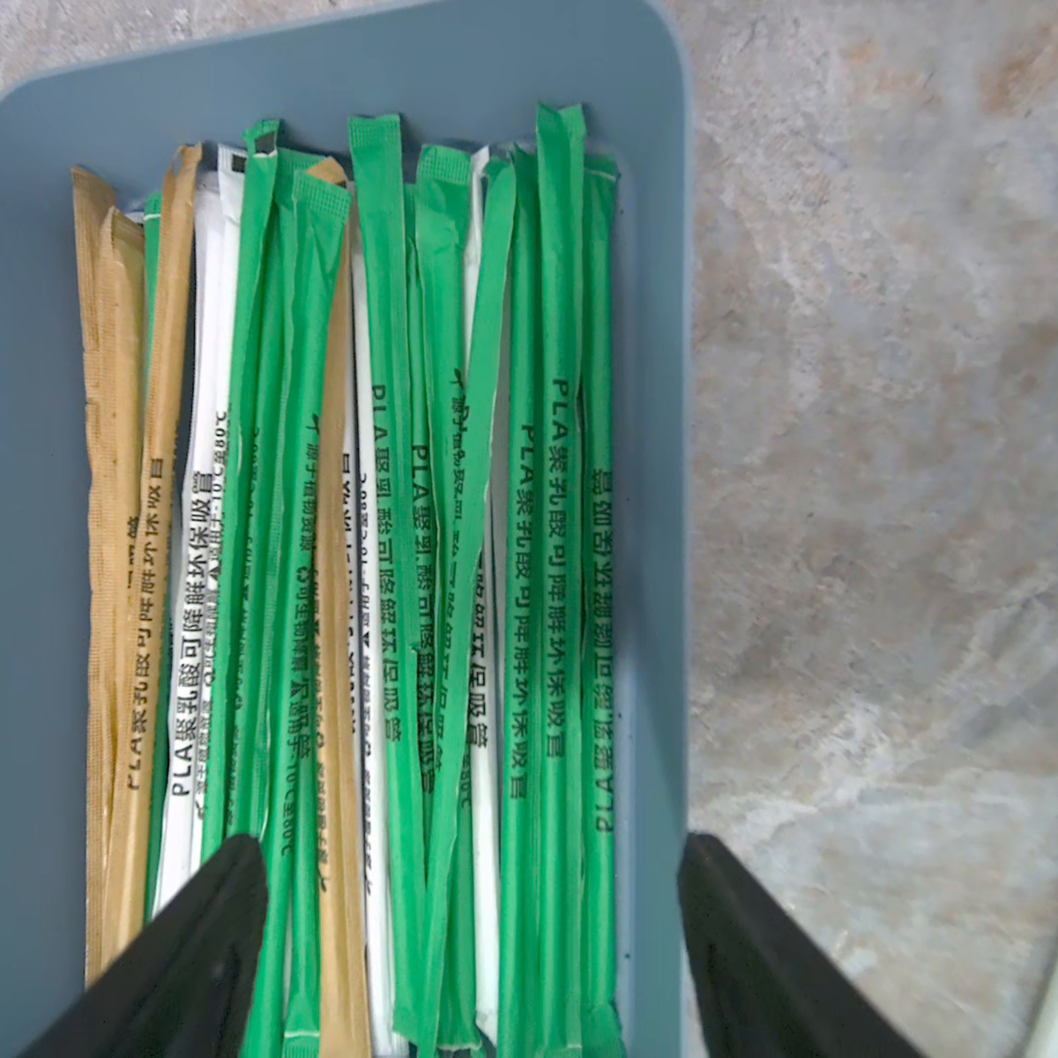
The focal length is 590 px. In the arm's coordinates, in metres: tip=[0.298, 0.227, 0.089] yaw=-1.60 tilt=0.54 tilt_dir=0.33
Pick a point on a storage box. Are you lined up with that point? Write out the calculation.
Storage box: at (23, 459)
Where the gripper would land: (546, 748)
Error right in the picture ≈ -0.152 m
Error up in the picture ≈ 0.072 m
Picture right, in the arm's axes = (cos(yaw), sin(yaw)) = (cos(-1.60), sin(-1.60)) = (-0.029, -1.000)
Picture up, in the arm's axes = (-sin(yaw), cos(yaw)) = (1.000, -0.029)
Move = error right × picture right + error up × picture up = -0.152 × (-0.029, -1.000) + 0.072 × (1.000, -0.029) = (0.076, 0.150) m
New position = tip + move = (0.298, 0.227) + (0.076, 0.150) = (0.374, 0.377) m
Distance to move = √(0.076² + 0.150²) = 0.168 m
Lined up (within 0.02 m)? 0.168 ≥ 0.02, so no
